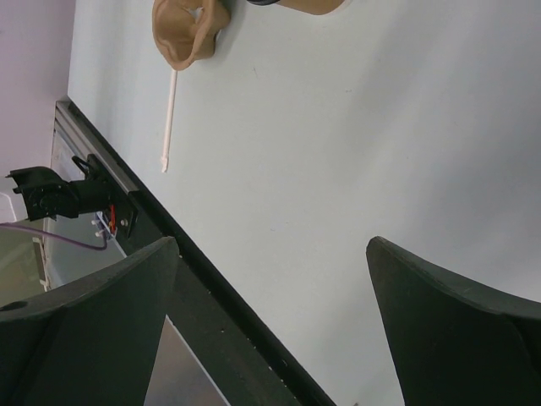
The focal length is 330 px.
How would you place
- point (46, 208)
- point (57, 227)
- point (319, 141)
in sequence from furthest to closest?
point (57, 227) > point (46, 208) > point (319, 141)

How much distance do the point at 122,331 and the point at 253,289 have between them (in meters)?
0.335

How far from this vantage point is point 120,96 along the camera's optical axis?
1.891 ft

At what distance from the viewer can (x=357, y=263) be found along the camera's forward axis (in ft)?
1.055

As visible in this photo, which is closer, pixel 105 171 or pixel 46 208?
pixel 46 208

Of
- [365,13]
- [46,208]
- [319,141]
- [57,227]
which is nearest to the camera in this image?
[365,13]

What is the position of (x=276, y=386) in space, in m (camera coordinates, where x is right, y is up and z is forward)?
(0.005, -0.235, 0.411)

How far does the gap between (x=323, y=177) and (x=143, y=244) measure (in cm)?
38.8

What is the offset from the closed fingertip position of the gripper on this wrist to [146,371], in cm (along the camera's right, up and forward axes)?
(-4.3, -4.3, -3.5)

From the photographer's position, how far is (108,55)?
0.584 metres

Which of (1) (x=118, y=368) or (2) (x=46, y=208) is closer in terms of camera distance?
(1) (x=118, y=368)

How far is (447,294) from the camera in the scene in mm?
82

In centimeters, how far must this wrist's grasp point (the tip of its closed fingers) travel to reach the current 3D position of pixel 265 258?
25.7

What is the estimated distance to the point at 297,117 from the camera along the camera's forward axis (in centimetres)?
34.5

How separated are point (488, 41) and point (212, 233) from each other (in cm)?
36.4

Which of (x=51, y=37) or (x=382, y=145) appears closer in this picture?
(x=382, y=145)

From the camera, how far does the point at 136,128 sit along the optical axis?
556mm

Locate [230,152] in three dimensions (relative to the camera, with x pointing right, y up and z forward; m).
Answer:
(-0.053, 0.059, 0.416)

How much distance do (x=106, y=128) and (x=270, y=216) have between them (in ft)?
1.397

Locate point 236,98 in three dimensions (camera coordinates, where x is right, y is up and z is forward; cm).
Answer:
(-4.3, 12.1, 39.7)

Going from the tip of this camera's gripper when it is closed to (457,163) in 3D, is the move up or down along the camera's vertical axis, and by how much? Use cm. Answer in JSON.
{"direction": "up", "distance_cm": 4.4}

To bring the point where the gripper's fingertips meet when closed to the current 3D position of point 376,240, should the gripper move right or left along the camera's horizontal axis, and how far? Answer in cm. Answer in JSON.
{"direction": "right", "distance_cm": 4.6}

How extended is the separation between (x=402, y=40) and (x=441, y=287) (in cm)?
24.5

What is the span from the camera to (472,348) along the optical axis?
0.071 m

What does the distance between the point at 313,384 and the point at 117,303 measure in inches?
13.91

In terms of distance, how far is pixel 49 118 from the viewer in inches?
30.81

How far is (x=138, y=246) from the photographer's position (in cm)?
59.5
